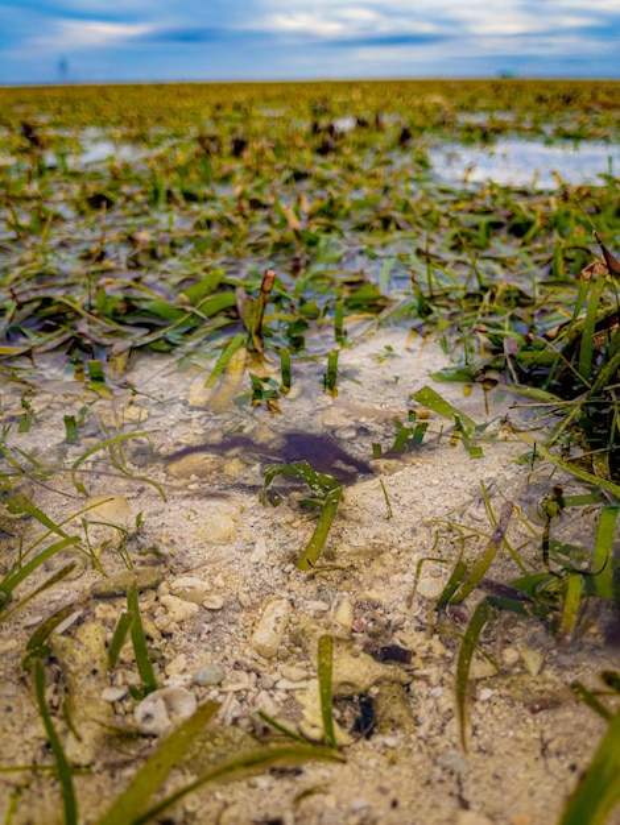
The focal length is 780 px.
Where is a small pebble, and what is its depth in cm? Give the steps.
Location: (271, 627)
Edges: (260, 655), (282, 598)
Span in the image = √((282 - 260)² + (655 - 598)²) = 61 px
Actual span ≈ 2.6 cm
Distance = focal length · actual span / span in the image = 780 · 2.6 / 61 = 33.2 cm
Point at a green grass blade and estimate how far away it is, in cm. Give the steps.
Location: (240, 771)
Edges: (98, 824), (327, 747)
Span in the image = √((327 - 98)² + (824 - 747)²) = 242 px
Actual span ≈ 8.4 cm
Distance = focal length · actual span / span in the image = 780 · 8.4 / 242 = 27.1 cm
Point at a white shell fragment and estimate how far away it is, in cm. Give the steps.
Location: (164, 711)
Edges: (136, 724), (194, 696)
Span in the image = √((194 - 136)² + (724 - 696)²) = 64 px
Actual span ≈ 2.5 cm
Distance = focal length · actual span / span in the image = 780 · 2.5 / 64 = 30.5 cm
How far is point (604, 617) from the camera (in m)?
0.322
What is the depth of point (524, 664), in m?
0.314
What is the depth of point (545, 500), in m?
0.394
